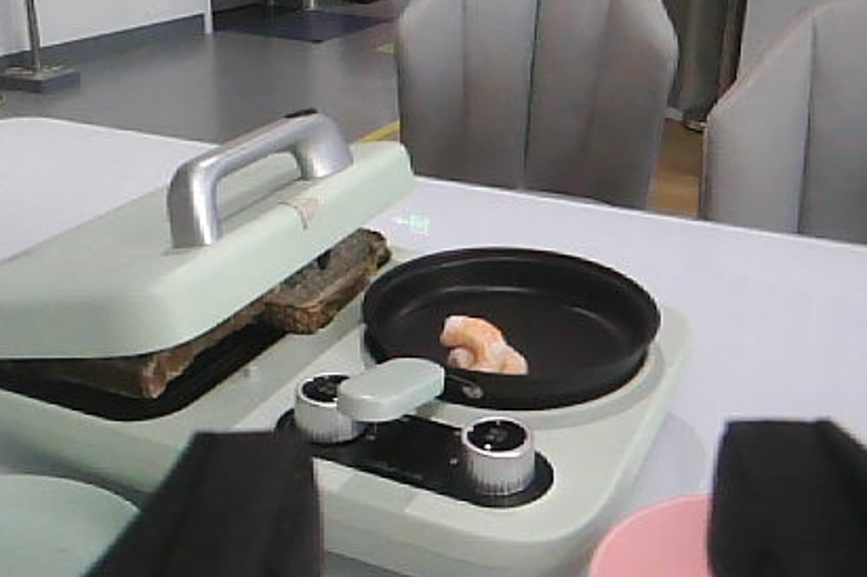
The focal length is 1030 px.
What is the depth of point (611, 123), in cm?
179.6
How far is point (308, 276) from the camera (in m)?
0.595
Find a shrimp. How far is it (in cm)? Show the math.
Location: (476, 342)
Edges: (440, 338), (515, 349)
Apparent size = √((515 − 440)² + (349 − 338)²) = 76 px
Real size ≈ 4.0 cm
Distance = focal length × real size / apparent size = 1030 × 4.0 / 76 = 54.2 cm
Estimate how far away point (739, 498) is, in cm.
10.7
